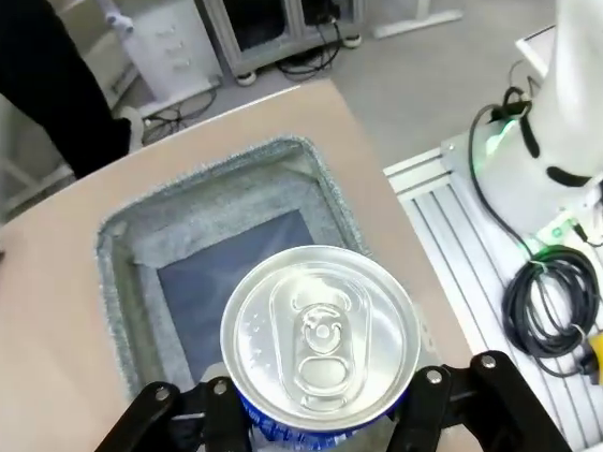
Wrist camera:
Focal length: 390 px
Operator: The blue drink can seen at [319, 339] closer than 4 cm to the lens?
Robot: No
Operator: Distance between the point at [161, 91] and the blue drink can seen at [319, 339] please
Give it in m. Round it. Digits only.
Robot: 1.65
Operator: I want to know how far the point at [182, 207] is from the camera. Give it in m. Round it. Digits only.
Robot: 0.37
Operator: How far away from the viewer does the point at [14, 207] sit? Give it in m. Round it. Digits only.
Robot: 1.52
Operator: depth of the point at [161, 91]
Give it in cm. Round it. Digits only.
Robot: 151
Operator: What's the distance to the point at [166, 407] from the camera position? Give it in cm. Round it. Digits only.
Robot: 10
